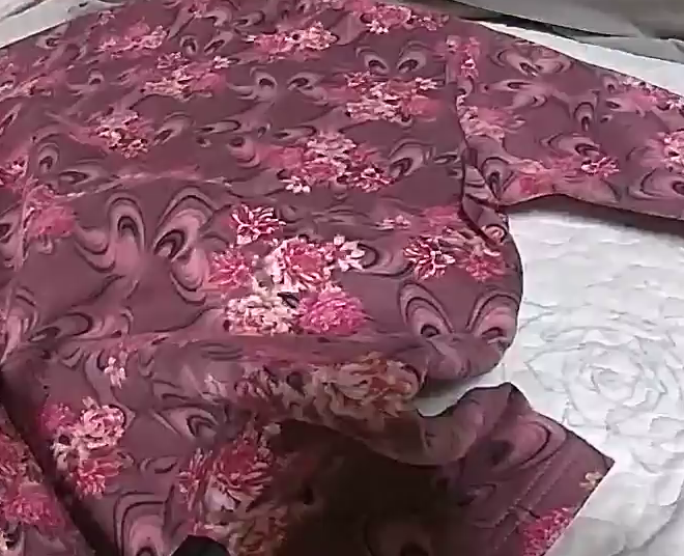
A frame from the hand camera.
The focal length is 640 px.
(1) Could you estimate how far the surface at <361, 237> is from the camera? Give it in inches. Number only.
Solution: 10.8
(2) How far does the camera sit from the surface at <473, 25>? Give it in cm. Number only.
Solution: 41.4
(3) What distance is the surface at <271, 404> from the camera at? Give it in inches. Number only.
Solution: 6.3
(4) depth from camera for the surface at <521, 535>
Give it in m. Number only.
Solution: 0.182
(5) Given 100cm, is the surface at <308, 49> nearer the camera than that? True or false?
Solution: true
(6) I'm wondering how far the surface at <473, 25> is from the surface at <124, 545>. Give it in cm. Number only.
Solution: 37.7
